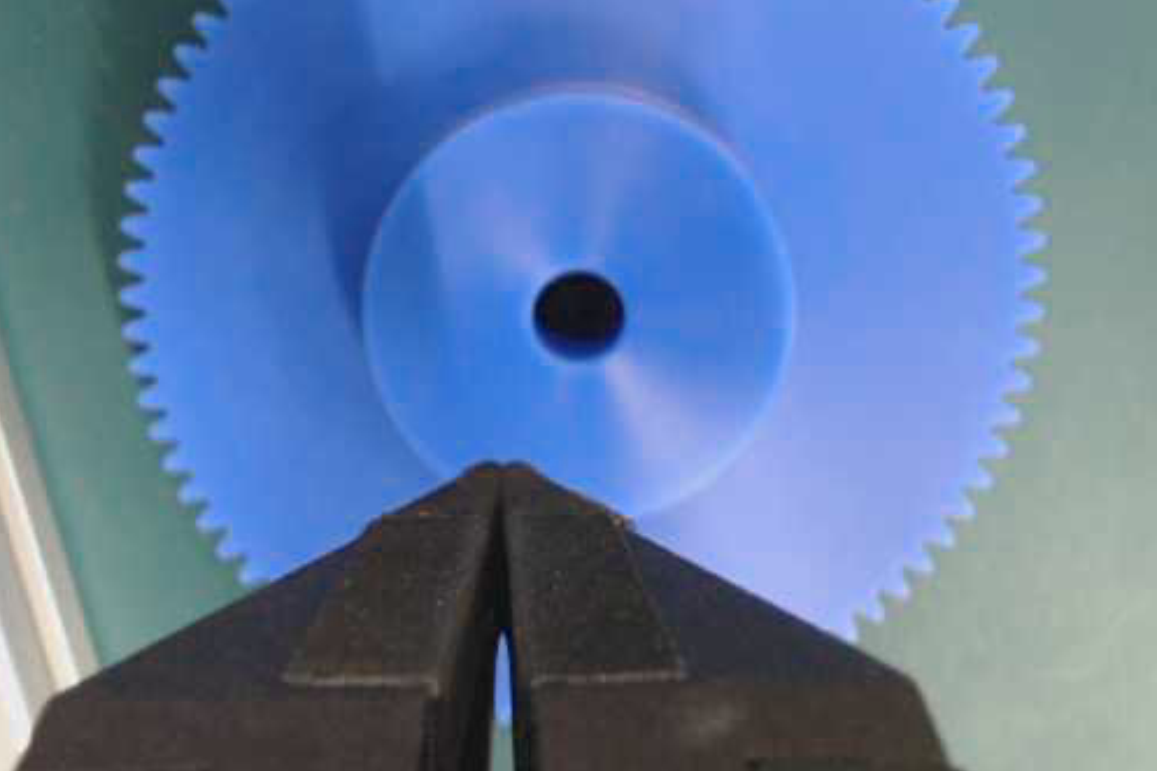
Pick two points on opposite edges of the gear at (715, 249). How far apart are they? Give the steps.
Actual size ≈ 12.8 cm
Edge pixels: (131, 197), (1042, 279)
Size in pixels = √((1042 − 131)² + (279 − 197)²) = 915 px
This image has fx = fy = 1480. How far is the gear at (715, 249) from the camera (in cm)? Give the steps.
Distance = focal length × actual size / size in pixels = 1480 × 12.8 / 915 = 20.7 cm
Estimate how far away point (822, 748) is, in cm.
8.9
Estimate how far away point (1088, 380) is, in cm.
22.6
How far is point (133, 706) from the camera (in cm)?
9.5
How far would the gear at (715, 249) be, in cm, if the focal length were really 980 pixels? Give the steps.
Distance = focal length × actual size / size in pixels = 980 × 12.8 / 915 = 13.7 cm
